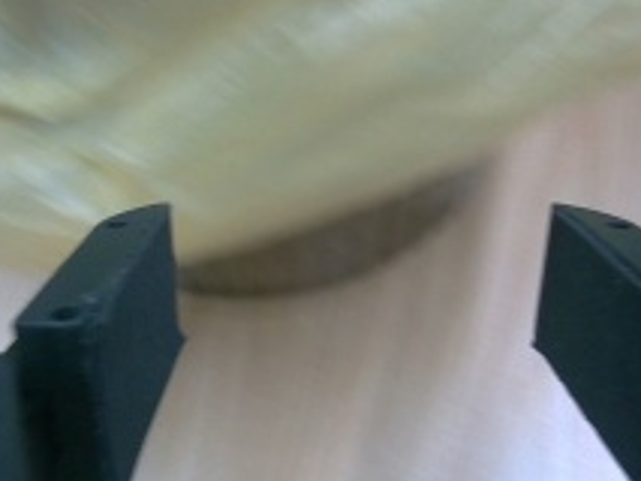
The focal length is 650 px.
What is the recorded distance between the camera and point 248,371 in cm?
20.1

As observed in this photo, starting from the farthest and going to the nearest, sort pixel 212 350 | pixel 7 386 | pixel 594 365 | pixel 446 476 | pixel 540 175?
pixel 540 175 → pixel 212 350 → pixel 446 476 → pixel 594 365 → pixel 7 386

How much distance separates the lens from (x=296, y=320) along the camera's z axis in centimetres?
21.3

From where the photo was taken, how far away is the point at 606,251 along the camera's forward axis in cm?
9.0

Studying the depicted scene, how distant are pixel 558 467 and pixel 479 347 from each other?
41 mm

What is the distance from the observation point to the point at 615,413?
8.6cm

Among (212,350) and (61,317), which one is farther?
(212,350)

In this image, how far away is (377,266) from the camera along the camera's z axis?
0.740 feet

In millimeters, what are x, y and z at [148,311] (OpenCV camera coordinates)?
(-24, 10, 89)

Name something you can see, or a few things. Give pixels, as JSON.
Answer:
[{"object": "bag", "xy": [242, 49]}]

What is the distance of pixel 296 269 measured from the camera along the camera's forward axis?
0.704 feet

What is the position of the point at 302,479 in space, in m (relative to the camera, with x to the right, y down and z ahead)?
(-0.005, 0.066, 0.180)

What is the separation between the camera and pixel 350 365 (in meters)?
0.202

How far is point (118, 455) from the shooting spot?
0.077 metres

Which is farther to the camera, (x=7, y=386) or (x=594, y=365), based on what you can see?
(x=594, y=365)

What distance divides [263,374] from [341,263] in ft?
0.151

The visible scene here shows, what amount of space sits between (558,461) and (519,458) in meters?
0.011
